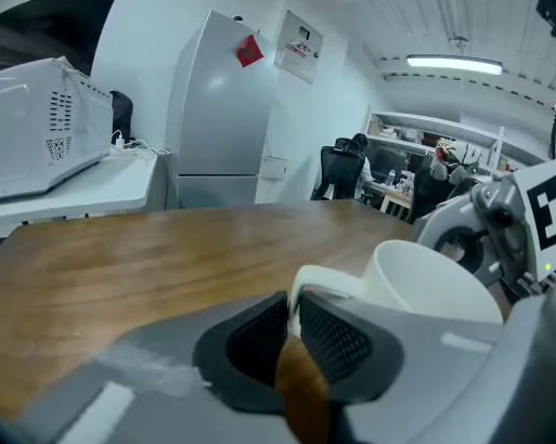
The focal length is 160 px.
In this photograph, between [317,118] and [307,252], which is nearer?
[307,252]

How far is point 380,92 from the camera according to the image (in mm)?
1887

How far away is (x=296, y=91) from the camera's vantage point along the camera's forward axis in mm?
1143

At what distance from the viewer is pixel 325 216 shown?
0.416m

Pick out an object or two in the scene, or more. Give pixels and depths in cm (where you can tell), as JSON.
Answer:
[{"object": "fridge", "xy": [224, 112], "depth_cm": 68.6}, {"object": "microwave", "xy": [29, 128]}]

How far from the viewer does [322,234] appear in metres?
0.318

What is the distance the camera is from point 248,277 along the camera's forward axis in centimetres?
18.5

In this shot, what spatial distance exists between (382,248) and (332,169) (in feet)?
4.897

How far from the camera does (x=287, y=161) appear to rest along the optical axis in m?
1.435

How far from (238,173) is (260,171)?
1.436ft

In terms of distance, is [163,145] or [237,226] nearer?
[237,226]

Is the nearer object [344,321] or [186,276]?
[344,321]

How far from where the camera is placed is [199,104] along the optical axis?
1.979ft

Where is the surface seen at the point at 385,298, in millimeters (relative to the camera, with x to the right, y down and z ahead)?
(61, 45, 80)

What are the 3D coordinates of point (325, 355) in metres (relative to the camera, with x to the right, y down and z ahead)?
(0.026, 0.077, 0.078)

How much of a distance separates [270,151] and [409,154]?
7.813 feet

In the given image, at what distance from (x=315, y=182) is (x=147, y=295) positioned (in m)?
1.847

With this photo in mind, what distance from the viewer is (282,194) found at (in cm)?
156.8
